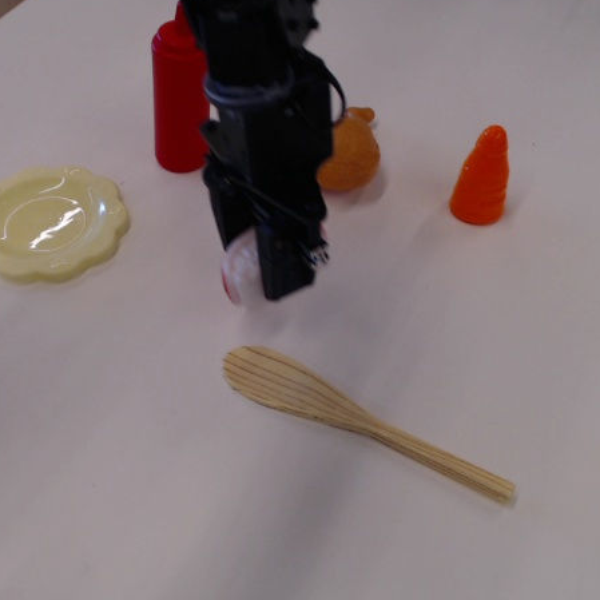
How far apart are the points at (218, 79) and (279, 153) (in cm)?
4.5
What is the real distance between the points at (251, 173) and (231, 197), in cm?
4.8
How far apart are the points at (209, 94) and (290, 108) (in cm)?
3.7
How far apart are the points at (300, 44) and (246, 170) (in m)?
0.060
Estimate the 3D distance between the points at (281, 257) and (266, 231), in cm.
1.6
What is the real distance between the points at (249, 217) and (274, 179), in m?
0.058
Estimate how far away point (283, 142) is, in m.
0.367
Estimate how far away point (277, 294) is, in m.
0.401
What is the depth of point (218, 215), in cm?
42.0
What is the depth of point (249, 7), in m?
0.329
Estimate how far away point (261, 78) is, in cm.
34.0
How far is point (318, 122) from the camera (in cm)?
37.1
